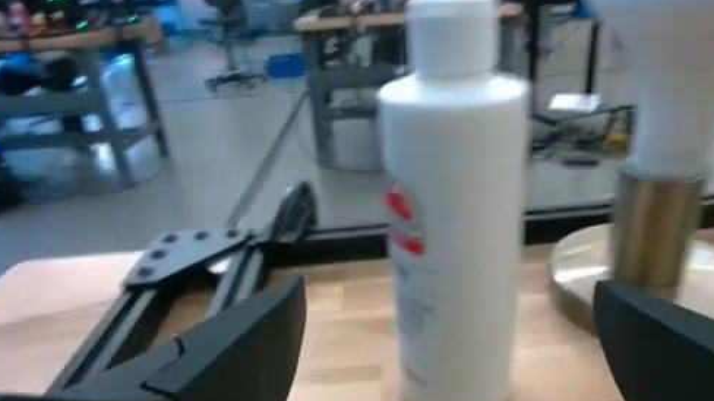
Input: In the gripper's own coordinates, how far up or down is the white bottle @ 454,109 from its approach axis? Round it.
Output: up by 0.04 meters
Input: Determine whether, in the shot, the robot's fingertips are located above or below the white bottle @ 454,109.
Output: below
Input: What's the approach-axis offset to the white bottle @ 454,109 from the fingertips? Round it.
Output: 0.04 meters
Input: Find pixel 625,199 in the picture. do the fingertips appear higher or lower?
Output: lower
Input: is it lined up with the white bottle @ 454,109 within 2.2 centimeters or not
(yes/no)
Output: no
